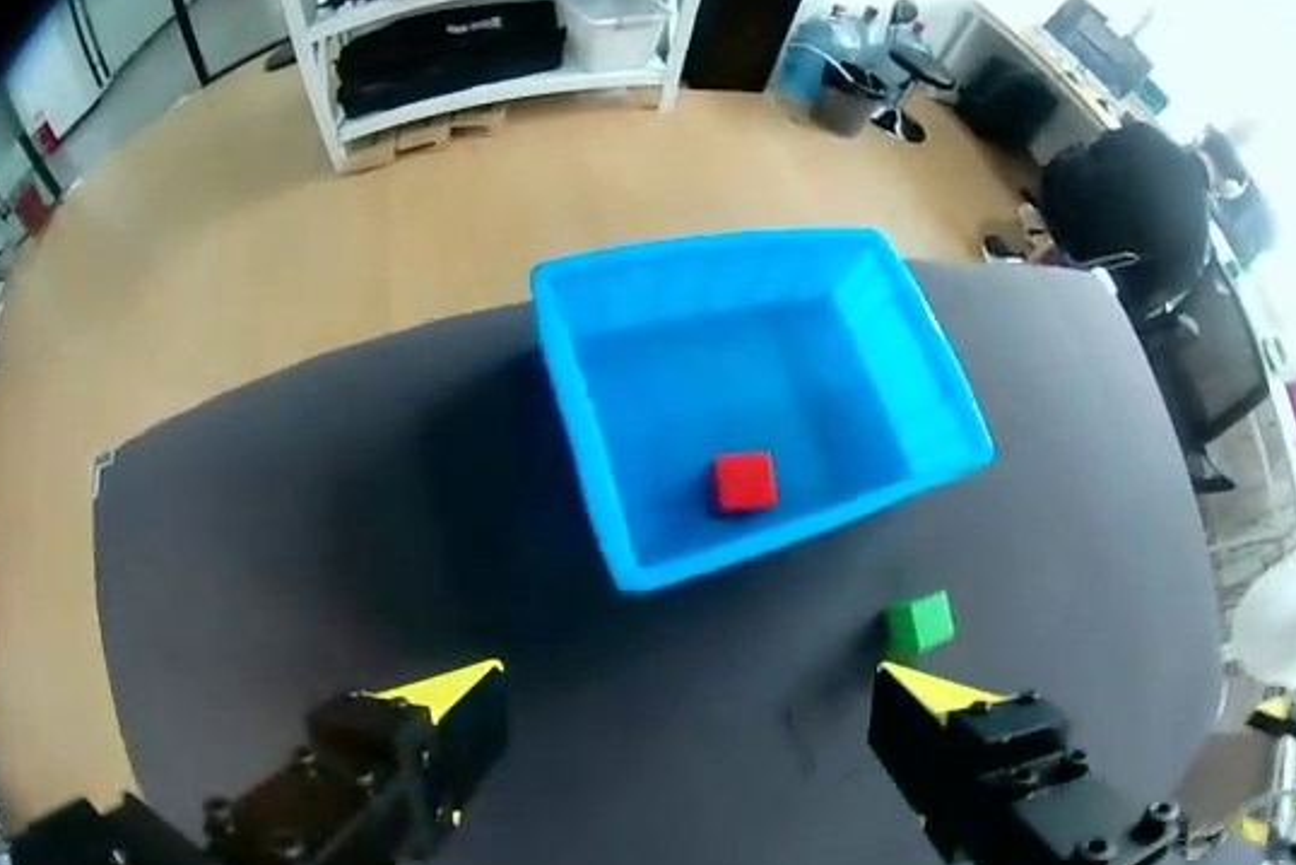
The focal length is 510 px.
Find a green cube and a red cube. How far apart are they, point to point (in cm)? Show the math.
Green cube: pixel (921, 620), depth ≈ 26.9 cm
Red cube: pixel (740, 483), depth ≈ 26.4 cm
Offset across the image ≈ 13.6 cm
Depth offset = 26.9 - 26.4 = 0.5 cm
Total distance = √(offset across the image² + depth offset²) = √(13.6² + 0.5²) = 13.6 cm
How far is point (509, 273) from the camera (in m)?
1.065
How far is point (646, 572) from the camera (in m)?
0.202
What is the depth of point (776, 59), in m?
1.313
